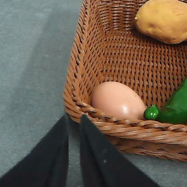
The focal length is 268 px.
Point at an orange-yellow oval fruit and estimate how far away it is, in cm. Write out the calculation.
Pixel: (167, 20)
Opposite edges: (159, 41), (177, 0)
Apparent span = √((177 - 159)² + (41 - 0)²) = 45 px
True span ≈ 6.2 cm
Depth = focal length × true span / apparent span = 268 × 6.2 / 45 = 36.9 cm
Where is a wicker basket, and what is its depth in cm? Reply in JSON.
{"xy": [84, 44], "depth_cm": 29.8}
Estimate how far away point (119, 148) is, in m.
0.24
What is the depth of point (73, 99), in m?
0.22
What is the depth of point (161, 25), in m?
0.37
